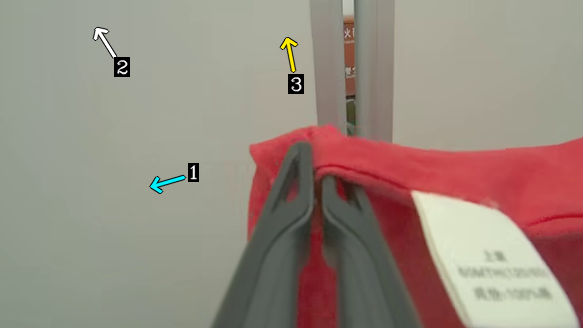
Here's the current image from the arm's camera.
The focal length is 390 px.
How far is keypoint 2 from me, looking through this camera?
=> 12.4in
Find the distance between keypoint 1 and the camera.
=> 14.8in
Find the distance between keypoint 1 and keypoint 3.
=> 7.5in
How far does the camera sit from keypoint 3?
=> 13.8in
